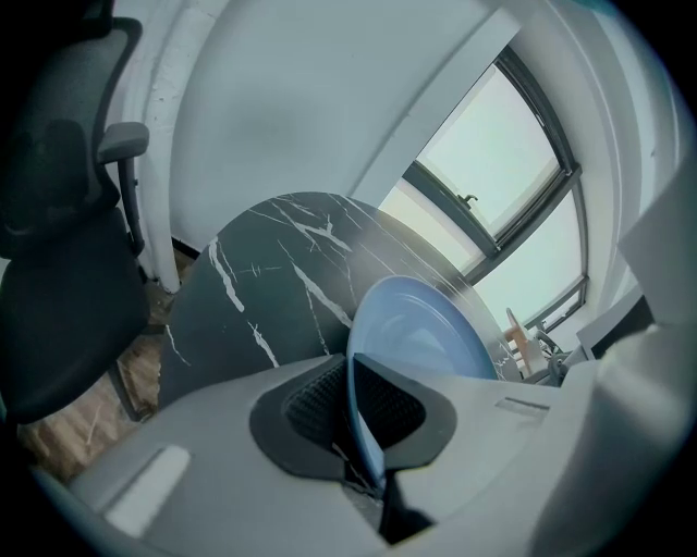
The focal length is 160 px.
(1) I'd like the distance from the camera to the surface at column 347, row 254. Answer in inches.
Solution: The surface at column 347, row 254 sits about 8.9in away.
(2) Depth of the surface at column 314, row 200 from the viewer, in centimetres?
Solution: It's 29.2cm away.
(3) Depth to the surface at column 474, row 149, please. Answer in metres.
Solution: That's 0.567m.
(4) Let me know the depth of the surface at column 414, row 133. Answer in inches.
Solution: 13.6in, roughly.
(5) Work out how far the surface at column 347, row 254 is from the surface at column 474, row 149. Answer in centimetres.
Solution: I get 92.5cm.
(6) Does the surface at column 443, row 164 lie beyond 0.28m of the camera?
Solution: yes
